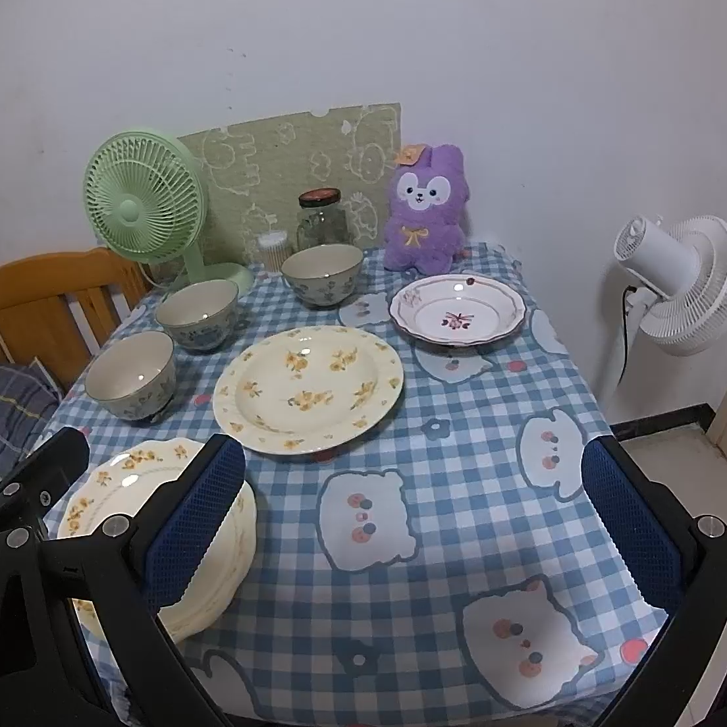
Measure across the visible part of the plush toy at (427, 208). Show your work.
True size ≈ 11.8 cm
Opposite edges: (390, 205), (461, 212)
Apparent size = √((461 − 390)² + (212 − 205)²) = 71 px
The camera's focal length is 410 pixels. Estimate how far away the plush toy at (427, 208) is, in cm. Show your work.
Distance = focal length × true size / apparent size = 410 × 11.8 / 71 = 68.1 cm
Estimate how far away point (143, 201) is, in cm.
45.4
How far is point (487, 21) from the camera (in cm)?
55.1
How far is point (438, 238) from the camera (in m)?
0.640
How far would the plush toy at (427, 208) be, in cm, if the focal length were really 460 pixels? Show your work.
Distance = focal length × true size / apparent size = 460 × 11.8 / 71 = 76.5 cm
